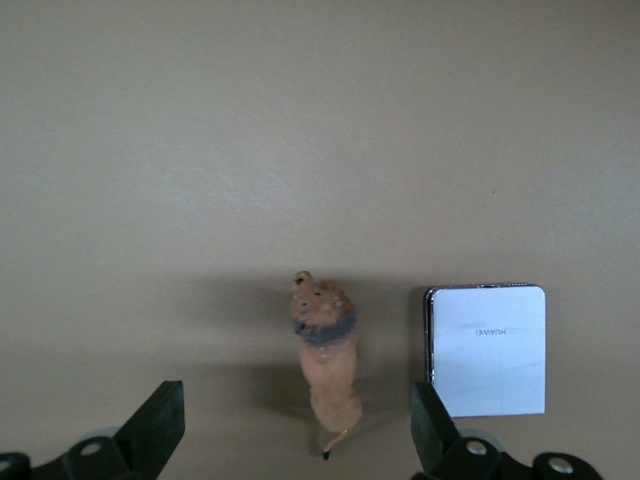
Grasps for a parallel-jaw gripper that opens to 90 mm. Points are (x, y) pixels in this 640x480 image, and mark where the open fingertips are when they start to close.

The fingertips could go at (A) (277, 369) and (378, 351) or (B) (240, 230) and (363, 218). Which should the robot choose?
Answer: A

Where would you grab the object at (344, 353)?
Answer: [[274, 357], [380, 352]]

